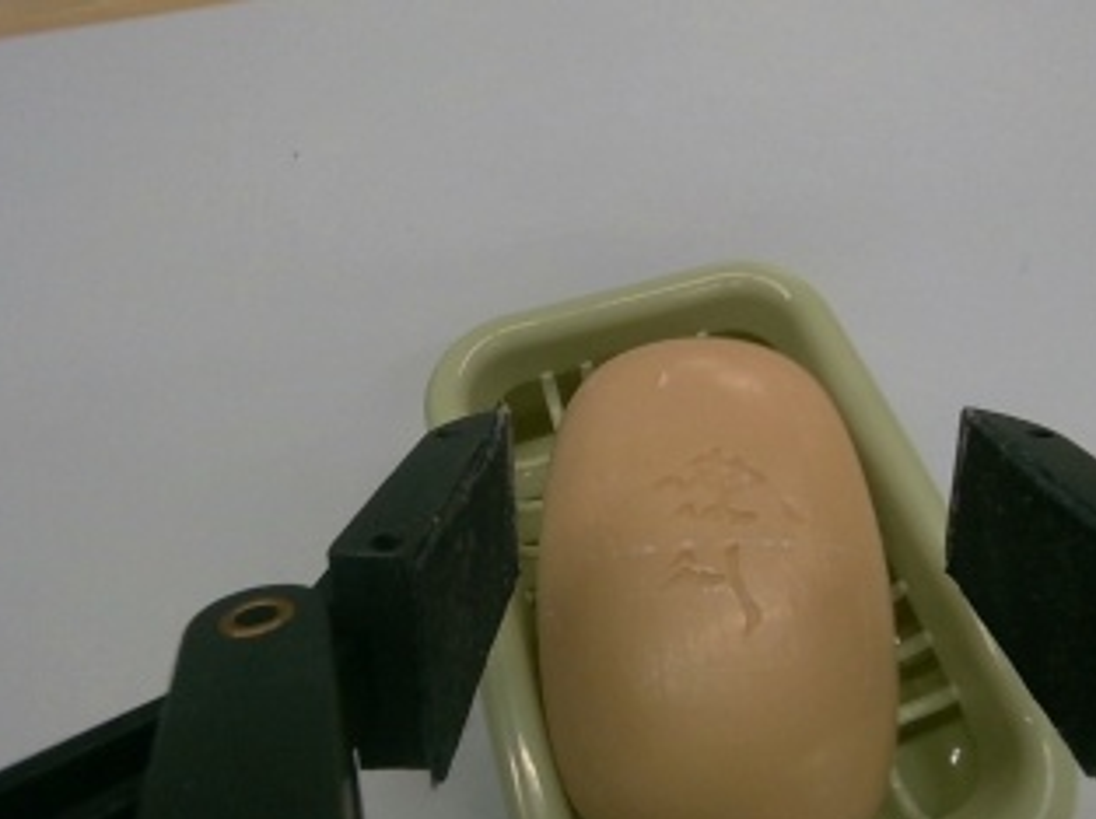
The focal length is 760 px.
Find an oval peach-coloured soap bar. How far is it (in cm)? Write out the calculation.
Position in the image: (712, 603)
Edges: (540, 589), (887, 589)
Size in pixels = 887 - 540 = 347 px
Real size: about 5.4 cm
Depth = focal length * real size / size in pixels = 760 * 5.4 / 347 = 11.8 cm
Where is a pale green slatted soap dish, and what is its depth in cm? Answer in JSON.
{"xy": [982, 768], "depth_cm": 12.0}
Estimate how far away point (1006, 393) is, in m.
0.184
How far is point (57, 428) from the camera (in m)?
0.177
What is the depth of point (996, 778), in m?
0.117
